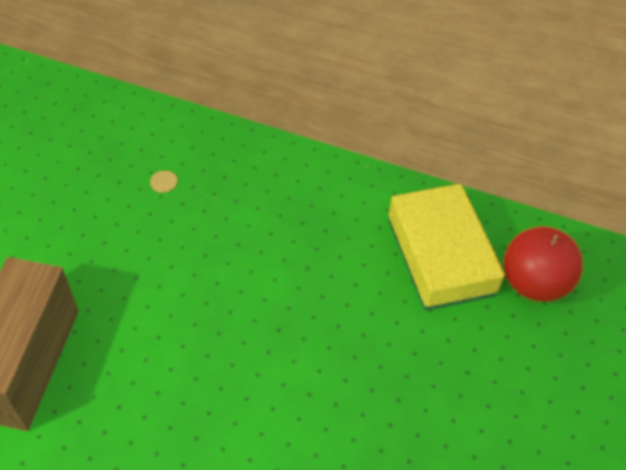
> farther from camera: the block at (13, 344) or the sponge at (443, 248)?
sponge
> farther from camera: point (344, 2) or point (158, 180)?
point (344, 2)
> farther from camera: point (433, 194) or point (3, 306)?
point (433, 194)
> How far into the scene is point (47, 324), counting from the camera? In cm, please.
57.8
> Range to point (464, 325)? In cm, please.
64.6
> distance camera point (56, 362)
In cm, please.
60.9
